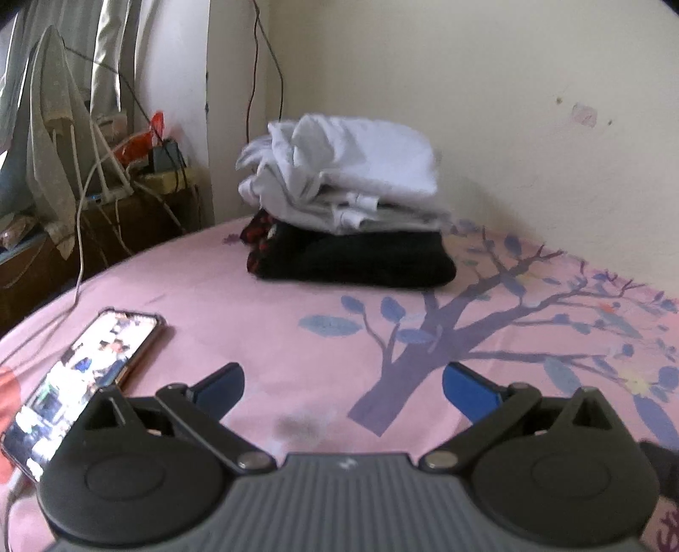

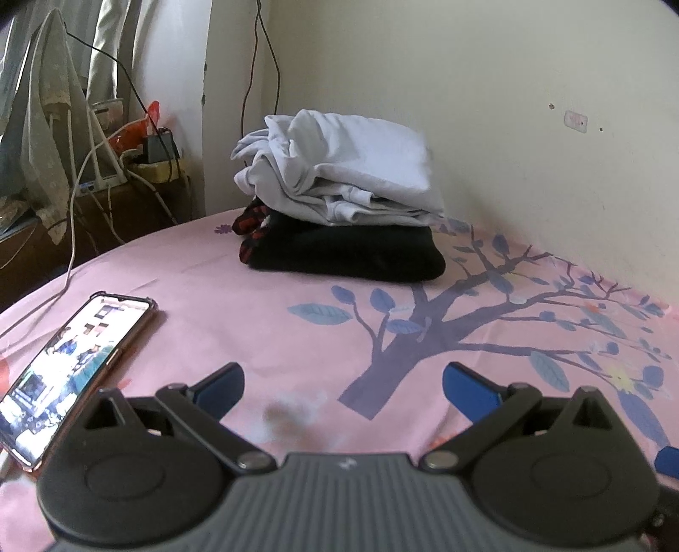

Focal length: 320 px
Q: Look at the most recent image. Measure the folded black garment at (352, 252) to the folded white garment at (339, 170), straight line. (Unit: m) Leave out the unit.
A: 0.082
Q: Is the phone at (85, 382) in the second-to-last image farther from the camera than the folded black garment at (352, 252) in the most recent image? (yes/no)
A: No.
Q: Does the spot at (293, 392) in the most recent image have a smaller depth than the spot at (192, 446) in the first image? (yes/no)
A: No.
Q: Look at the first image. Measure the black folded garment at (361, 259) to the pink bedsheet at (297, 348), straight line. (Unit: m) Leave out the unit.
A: 0.107
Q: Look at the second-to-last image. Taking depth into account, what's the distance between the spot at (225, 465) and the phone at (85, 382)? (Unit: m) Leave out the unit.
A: 0.183
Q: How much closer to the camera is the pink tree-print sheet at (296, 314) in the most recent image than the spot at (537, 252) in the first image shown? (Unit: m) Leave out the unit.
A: 0.176
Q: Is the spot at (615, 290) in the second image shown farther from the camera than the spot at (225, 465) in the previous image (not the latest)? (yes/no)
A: Yes.
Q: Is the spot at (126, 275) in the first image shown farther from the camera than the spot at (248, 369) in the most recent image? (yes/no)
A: Yes.
